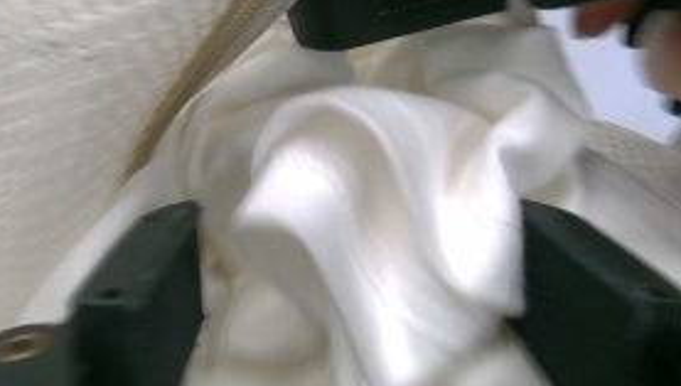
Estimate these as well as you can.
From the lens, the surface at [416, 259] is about 8.7 centimeters away.
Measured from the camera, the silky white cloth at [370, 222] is 8.9 centimeters away.
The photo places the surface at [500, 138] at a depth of 9.7 centimeters.
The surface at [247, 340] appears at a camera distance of 9.6 centimeters.
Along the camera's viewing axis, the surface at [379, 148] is 9.1 centimeters out.
